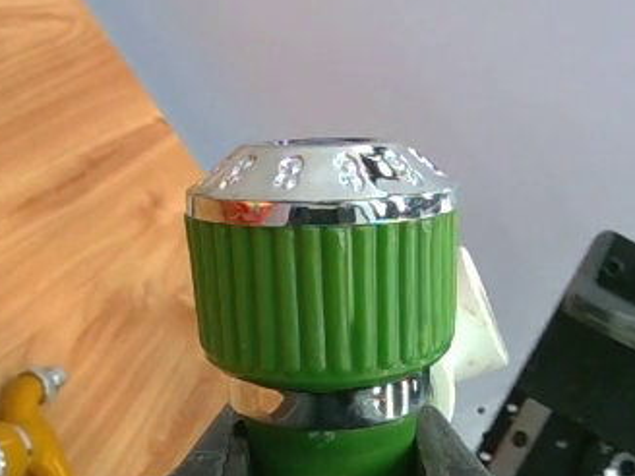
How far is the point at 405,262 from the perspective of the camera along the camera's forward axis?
0.108 metres

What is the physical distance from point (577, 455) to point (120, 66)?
62.1cm

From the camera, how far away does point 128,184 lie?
0.703 m

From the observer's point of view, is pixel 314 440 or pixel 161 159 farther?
pixel 161 159

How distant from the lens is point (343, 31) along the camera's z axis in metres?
0.800

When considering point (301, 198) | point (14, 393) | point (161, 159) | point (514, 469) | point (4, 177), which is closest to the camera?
point (301, 198)

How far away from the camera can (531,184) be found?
810 millimetres

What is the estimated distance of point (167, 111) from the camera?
869 mm

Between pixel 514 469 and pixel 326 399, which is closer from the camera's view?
pixel 326 399

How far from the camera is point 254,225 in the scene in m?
0.105

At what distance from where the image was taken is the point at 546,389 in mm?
269

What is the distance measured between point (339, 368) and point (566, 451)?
19.1 cm

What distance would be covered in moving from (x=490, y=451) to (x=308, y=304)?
7.78 inches

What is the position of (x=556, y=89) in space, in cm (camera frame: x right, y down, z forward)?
(21.9, -13.4, 77.2)

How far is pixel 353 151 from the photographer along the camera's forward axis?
0.114 metres

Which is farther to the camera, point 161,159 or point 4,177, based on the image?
point 161,159

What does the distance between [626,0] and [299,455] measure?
2.341 ft

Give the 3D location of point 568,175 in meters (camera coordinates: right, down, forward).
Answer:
(0.239, -0.059, 0.797)

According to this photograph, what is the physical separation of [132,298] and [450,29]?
1.238 ft

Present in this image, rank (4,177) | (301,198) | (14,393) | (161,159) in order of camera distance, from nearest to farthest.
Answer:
(301,198) < (14,393) < (4,177) < (161,159)

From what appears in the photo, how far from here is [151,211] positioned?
27.95 inches

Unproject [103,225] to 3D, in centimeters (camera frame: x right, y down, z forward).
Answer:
(-16.3, -0.8, 64.7)

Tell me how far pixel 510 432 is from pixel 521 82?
0.555m
